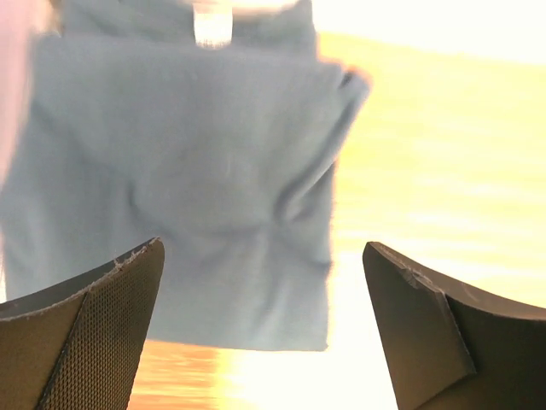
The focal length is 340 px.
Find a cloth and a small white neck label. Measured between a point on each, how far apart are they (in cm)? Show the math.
Cloth: pixel (158, 136), depth ≈ 23.9 cm
Small white neck label: pixel (213, 19), depth ≈ 24.6 cm
Offset in the image plane ≈ 9.6 cm
Depth offset = 24.6 − 23.9 = 0.7 cm
Straight-line distance = √(offset in the image plane² + depth offset²) = √(9.6² + 0.7²) = 9.6 cm
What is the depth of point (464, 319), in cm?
7.5
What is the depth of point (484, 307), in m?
0.074
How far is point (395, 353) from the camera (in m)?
0.114
